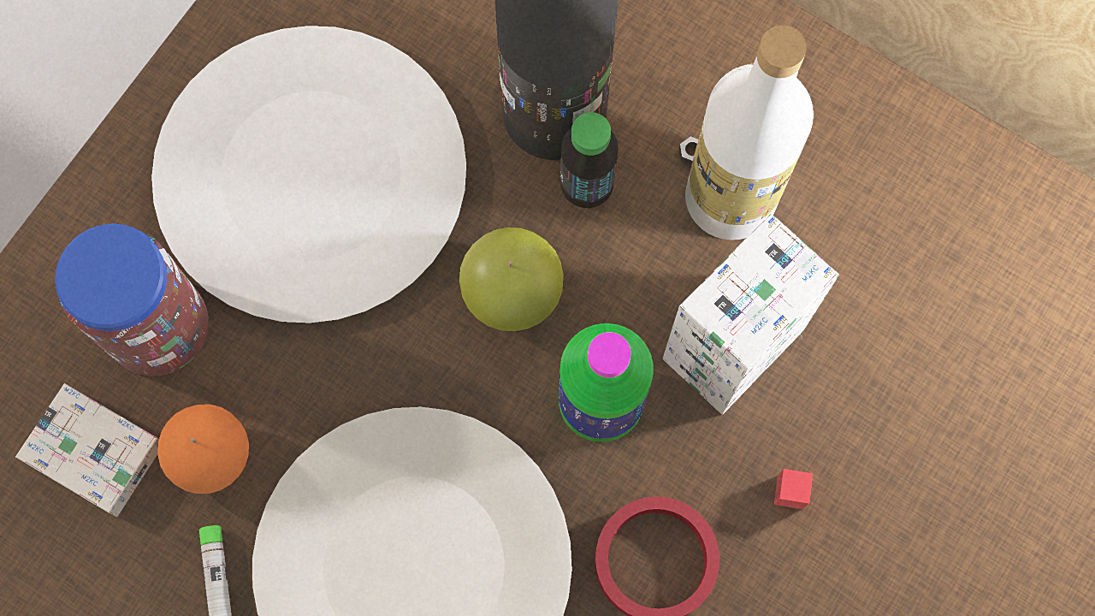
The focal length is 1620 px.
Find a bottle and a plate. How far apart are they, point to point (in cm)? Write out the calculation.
Bottle: pixel (604, 382), depth ≈ 115.3 cm
Plate: pixel (309, 174), depth ≈ 133.9 cm
Offset in the image plane ≈ 28.9 cm
Depth offset = 133.9 - 115.3 = 18.6 cm
Total distance = √(offset in the image plane² + depth offset²) = √(28.9² + 18.6²) = 34.4 cm
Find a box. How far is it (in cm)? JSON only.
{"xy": [747, 313], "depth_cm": 114.0}
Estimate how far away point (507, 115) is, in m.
1.308
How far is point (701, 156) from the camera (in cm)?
121.5
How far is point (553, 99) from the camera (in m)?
1.219
